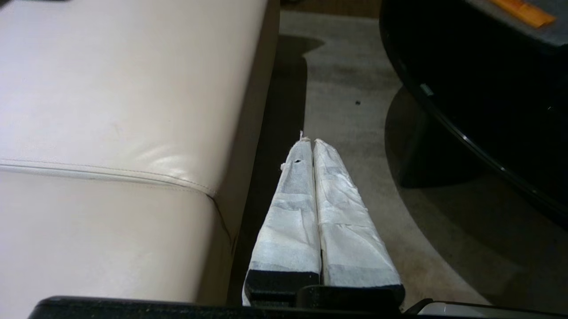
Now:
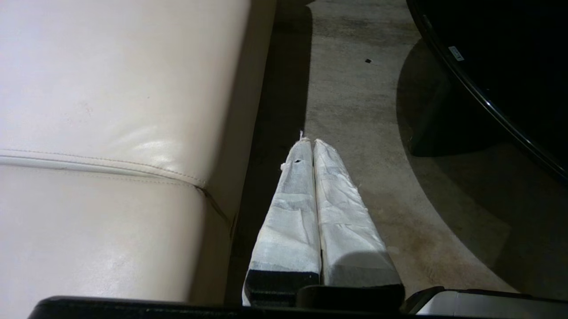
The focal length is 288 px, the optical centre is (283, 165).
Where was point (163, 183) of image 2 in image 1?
[179, 191]
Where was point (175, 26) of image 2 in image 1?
[192, 66]
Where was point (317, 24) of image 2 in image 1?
[312, 71]
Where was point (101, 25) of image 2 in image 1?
[130, 64]
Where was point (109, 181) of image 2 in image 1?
[132, 188]
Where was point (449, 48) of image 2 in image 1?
[420, 85]
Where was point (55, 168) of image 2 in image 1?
[85, 177]
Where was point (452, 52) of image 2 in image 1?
[424, 89]
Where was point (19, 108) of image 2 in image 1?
[58, 128]
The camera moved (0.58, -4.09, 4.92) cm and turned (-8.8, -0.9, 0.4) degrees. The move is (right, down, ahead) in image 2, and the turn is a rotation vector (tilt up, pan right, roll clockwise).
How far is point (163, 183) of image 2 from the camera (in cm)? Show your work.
Same point in image 1: (179, 191)
Lens distortion: small
With the camera's turn undone = (179, 191) rotated by (8.8, 0.9, -0.4) degrees = (184, 147)
Parallax in y = 147 - 183 = -36 px
Pixels from centre = 147 - 165 = -18 px
Depth = (focal length * move down - pixels from centre * move ahead) / parallax = (288 * (-4.09) - (-18) * 4.92) / (-36) = (-1177.92 - (-88.56)) / (-36) = -1089.36 / (-36) = 30.3 cm
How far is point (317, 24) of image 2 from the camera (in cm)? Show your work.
Same point in image 1: (312, 71)
Lens distortion: small
With the camera's turn undone = (312, 71) rotated by (8.8, 0.9, -0.4) degrees = (318, 19)
Parallax in y = 19 - 24 = -5 px, too small to triangulate
Estimated depth ≈ 100.7 cm
